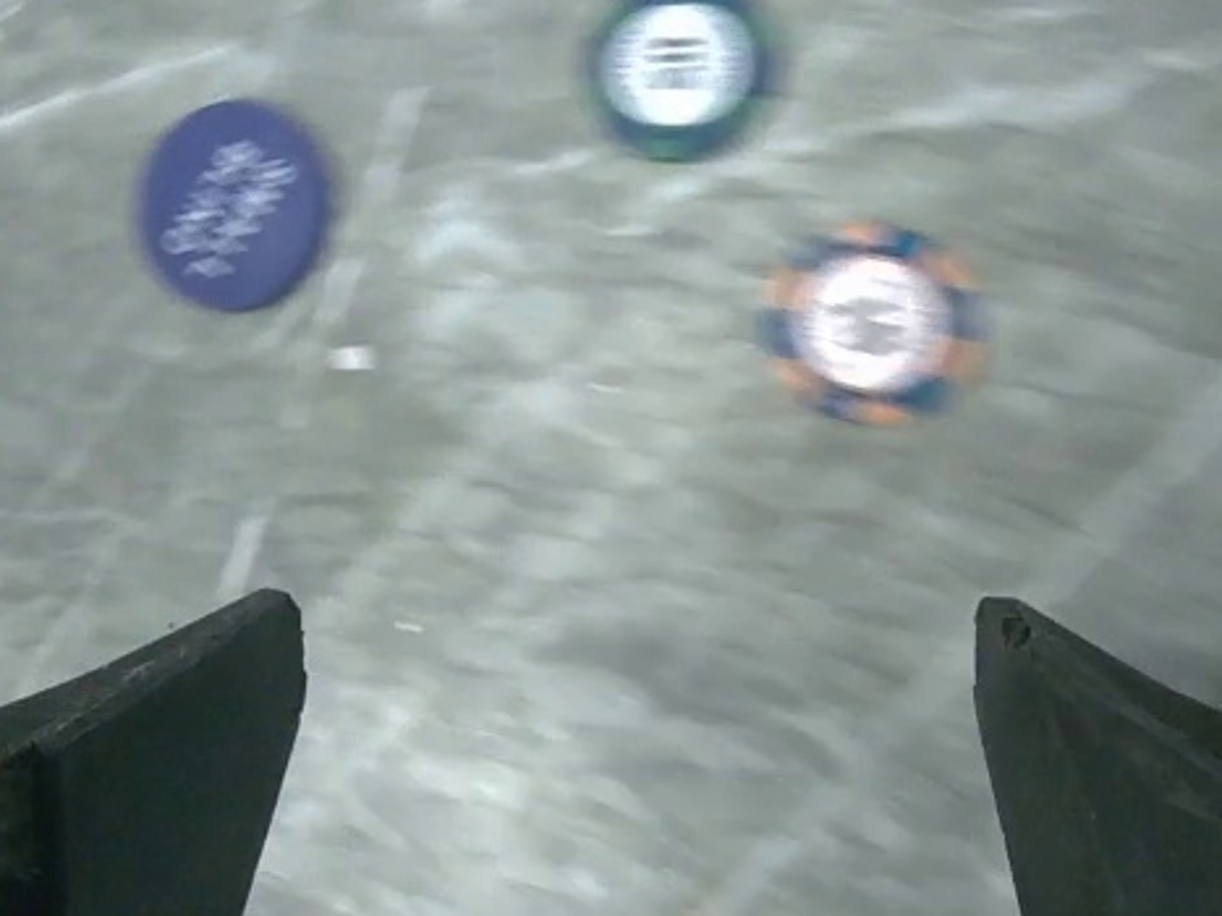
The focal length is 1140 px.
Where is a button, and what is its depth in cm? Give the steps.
Pixel: (234, 205)
Endpoints: (236, 100), (236, 312)
Span in pixels = 312 − 100 = 212 px
Real span ≈ 4.8 cm
Depth = focal length × real span ÷ span in pixels = 1140 × 4.8 ÷ 212 = 25.8 cm
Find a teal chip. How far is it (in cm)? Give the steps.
Pixel: (679, 64)
Endpoints: (587, 66), (778, 66)
Span in pixels = 778 − 587 = 191 px
Real span ≈ 4.1 cm
Depth = focal length × real span ÷ span in pixels = 1140 × 4.1 ÷ 191 = 24.5 cm
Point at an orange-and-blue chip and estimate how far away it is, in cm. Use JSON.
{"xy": [875, 325], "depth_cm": 22.9}
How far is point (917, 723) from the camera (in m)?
0.227
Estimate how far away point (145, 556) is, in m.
0.262
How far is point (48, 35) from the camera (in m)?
0.270
